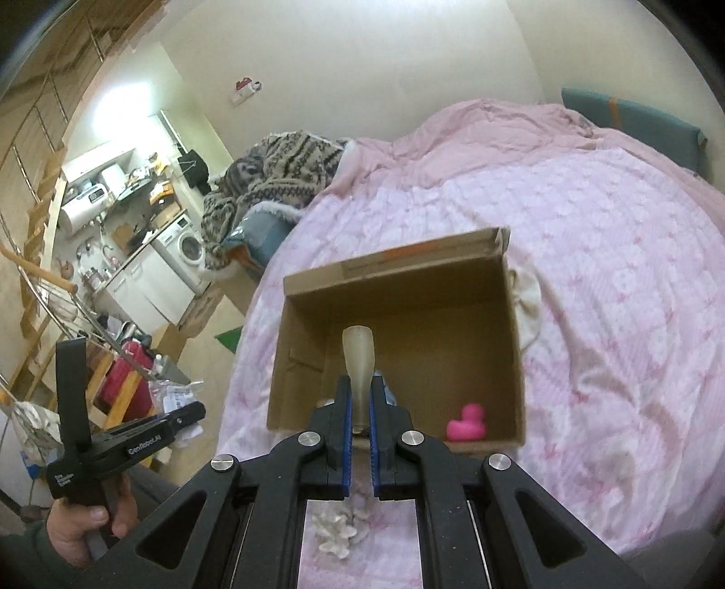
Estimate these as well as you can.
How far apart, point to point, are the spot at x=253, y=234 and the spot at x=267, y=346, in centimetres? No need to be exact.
approx 30cm
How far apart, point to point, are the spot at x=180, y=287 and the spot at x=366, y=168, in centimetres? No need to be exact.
approx 238cm
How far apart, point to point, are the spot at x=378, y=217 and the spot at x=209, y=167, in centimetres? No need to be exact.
approx 317cm
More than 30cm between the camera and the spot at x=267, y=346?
Yes.
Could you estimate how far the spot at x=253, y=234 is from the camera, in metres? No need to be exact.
0.65m.
